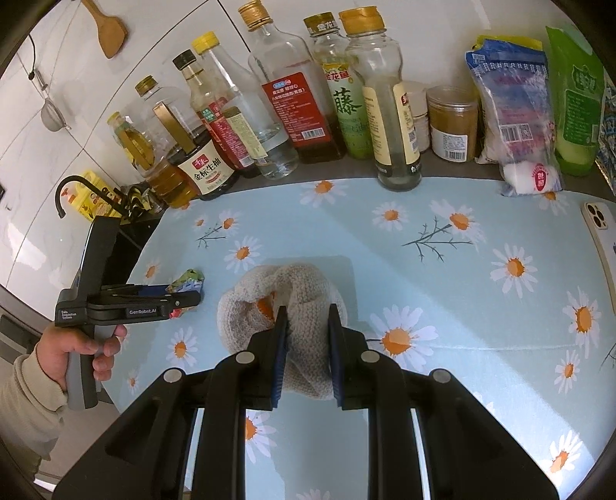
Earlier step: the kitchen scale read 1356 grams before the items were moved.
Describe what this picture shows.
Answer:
A black gripper is positioned at a knitted item on a daisy-patterned surface, with a row of bottles and packets behind it and a hand holding another gripper device on the left.
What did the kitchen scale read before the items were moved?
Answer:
The kitchen scale read 1356 grams.
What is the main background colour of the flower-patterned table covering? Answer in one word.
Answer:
Blue
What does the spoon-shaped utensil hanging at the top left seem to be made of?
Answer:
Wood
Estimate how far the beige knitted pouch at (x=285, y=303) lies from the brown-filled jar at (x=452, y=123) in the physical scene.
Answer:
~26.1cm
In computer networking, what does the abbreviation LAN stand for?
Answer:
Local area network
